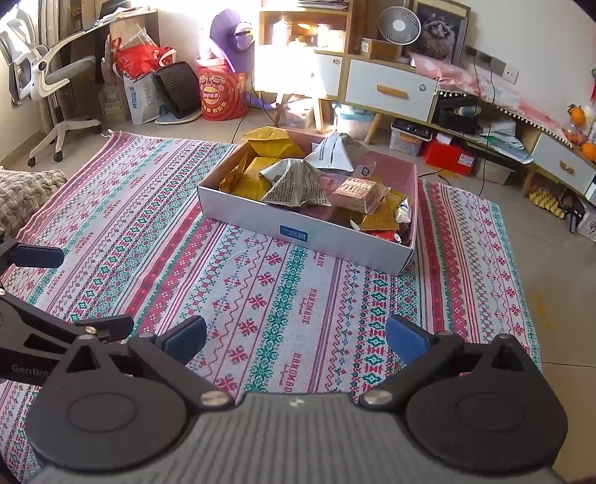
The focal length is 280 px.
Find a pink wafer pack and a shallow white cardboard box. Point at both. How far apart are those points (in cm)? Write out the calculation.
Pink wafer pack: pixel (356, 192), depth ~ 28.6 cm
Shallow white cardboard box: pixel (253, 216), depth ~ 30.8 cm
Gap across the image ~ 11.4 cm
Depth gap = 30.8 - 28.6 = 2.2 cm
Straight-line distance = sqrt(gap across the image**2 + depth gap**2) = sqrt(11.4**2 + 2.2**2) = 11.6 cm
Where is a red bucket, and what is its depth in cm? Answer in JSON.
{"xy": [220, 97], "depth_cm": 120.6}
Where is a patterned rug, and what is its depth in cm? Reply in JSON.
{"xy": [298, 298], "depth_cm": 27.0}
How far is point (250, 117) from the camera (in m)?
1.298
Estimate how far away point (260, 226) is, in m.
0.316
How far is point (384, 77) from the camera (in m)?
0.913
